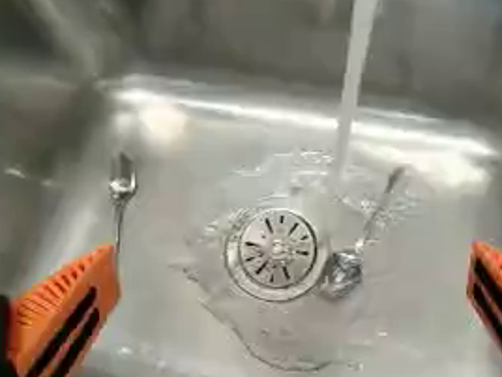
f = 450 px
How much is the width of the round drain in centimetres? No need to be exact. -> 10 cm, roughly.
